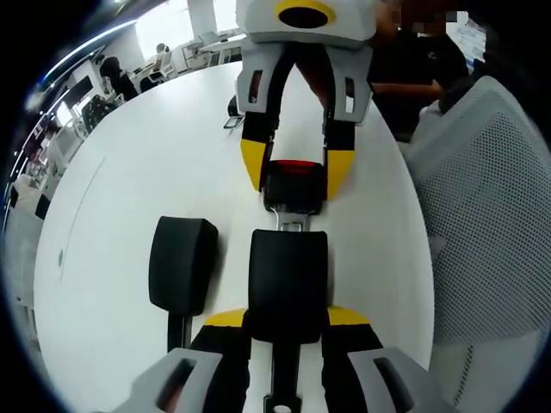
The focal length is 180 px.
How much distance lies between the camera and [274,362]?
0.10m

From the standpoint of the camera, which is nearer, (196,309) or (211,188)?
(196,309)

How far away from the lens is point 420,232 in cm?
14.0

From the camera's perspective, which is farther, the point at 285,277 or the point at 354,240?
the point at 354,240

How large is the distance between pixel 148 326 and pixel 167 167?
183 millimetres

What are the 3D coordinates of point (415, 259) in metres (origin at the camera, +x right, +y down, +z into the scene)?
(0.117, 0.035, 0.130)

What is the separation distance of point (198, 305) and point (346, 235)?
12.9 cm

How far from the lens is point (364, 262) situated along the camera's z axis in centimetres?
13.3

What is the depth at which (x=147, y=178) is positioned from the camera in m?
0.18

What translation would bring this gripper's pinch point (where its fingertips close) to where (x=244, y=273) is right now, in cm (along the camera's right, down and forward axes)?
(-3.4, -1.8, 1.8)

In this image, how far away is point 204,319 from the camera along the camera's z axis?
0.12 metres

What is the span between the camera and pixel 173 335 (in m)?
0.10

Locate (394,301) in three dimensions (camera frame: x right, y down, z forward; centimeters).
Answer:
(8.9, 6.6, 11.7)

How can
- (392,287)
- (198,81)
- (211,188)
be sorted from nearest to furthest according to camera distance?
(392,287), (211,188), (198,81)

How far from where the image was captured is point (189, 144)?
8.05 inches

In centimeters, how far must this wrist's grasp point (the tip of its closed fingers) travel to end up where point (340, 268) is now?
4.8

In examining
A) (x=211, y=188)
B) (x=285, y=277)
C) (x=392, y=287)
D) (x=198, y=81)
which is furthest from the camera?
(x=198, y=81)

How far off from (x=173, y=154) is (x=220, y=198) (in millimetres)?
116

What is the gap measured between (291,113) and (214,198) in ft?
0.52

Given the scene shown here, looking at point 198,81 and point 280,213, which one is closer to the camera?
point 280,213

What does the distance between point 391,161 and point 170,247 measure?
235mm

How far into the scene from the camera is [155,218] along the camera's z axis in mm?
157

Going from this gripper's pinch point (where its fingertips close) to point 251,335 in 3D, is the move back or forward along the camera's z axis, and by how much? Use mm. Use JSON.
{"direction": "back", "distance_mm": 23}

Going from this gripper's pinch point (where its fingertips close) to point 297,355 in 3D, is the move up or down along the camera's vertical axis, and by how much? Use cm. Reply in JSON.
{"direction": "down", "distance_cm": 3.5}

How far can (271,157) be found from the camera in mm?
183

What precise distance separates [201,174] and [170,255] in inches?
3.94

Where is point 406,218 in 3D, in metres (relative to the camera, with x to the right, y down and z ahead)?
(0.118, -0.002, 0.148)
